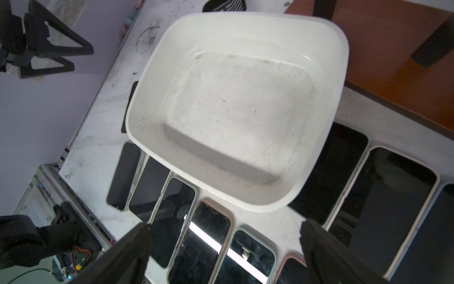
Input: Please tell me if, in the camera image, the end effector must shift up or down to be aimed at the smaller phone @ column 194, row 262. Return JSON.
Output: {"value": "down"}
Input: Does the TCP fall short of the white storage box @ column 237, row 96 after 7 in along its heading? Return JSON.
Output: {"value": true}
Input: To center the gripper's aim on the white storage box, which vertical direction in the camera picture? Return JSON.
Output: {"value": "up"}
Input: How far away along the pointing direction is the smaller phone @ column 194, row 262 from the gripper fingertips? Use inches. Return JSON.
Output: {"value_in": 3.8}
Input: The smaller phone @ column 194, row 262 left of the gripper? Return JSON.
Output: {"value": true}
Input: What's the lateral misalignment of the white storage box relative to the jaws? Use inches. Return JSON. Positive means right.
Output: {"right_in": 1.0}
